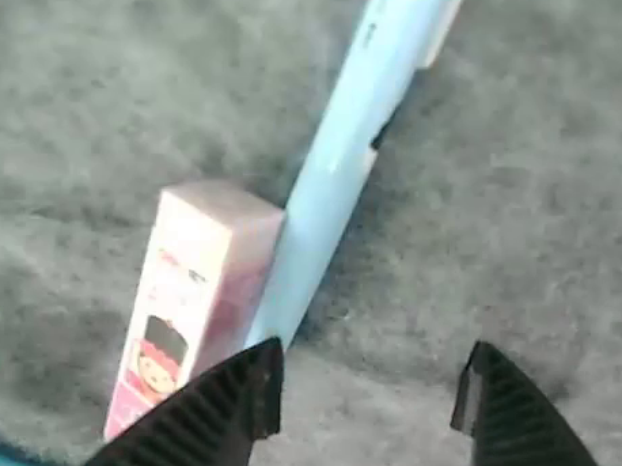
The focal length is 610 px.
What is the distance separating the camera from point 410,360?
0.416ft

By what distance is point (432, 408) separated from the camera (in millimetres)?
132

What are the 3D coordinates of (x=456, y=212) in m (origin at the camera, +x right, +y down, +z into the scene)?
(0.027, -0.004, 0.111)

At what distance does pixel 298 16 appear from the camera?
9.8 cm

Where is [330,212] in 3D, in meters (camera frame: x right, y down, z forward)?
(0.003, -0.004, 0.107)

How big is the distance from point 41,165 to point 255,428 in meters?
0.06

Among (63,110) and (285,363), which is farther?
(285,363)

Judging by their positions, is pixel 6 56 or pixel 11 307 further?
pixel 11 307

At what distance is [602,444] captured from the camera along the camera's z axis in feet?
0.44

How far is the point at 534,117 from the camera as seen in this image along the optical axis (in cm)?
10.3

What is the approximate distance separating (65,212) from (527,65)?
8.5 cm

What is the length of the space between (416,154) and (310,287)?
0.03 metres

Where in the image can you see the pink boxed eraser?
[193, 305]

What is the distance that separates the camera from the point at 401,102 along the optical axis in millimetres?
103

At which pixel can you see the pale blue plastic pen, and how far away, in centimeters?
(356, 127), 10.1 centimeters

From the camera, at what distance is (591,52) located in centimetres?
9.9

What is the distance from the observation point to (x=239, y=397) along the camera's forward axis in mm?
107

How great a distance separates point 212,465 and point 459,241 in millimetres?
59
